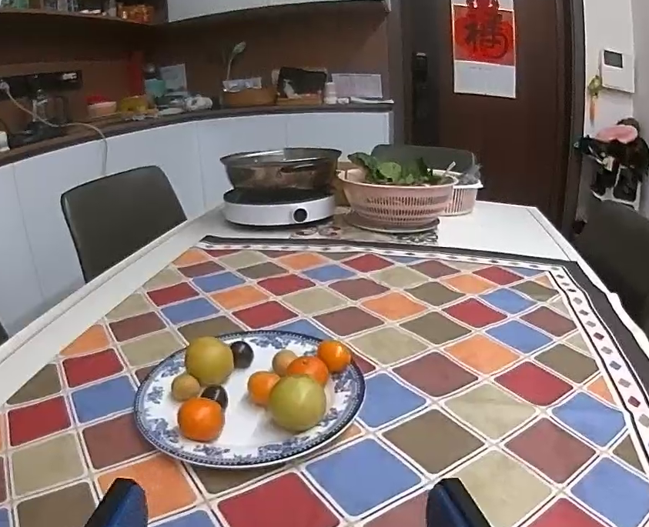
Compute the depth of the spot at pixel (55, 401) in camera coordinates. Answer: 42.3 centimetres
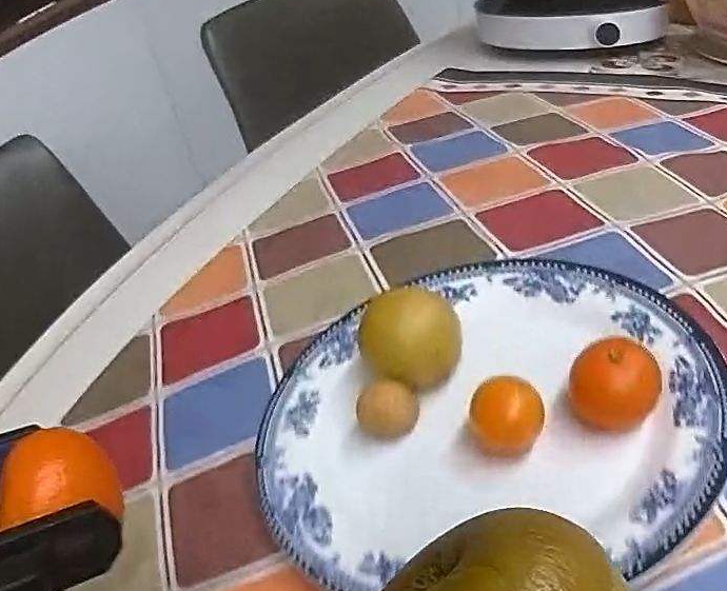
Compute the depth of the spot at pixel (214, 568) in camera coordinates. Answer: 26.3 centimetres
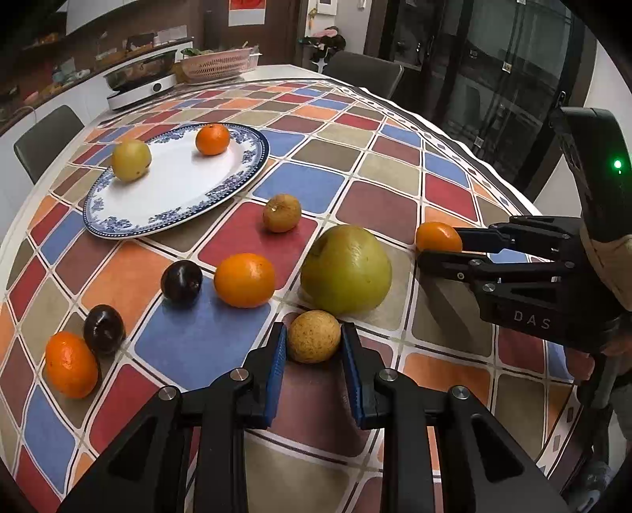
Compute the depth of the spot at pixel (347, 143) in camera coordinates. Answer: 28.0 centimetres
